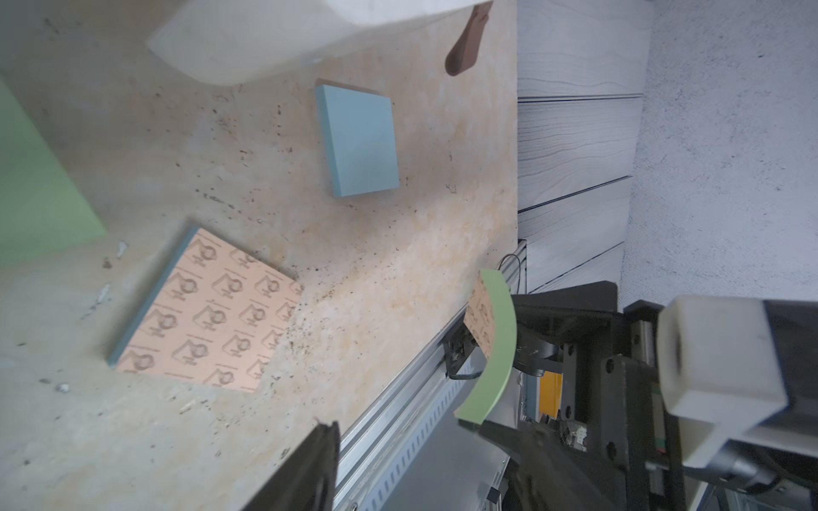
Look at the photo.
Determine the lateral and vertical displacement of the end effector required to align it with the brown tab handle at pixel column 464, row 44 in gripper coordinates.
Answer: Right by 1.0 inches / up by 4.8 inches.
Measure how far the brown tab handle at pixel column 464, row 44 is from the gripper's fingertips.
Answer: 7.3 inches.
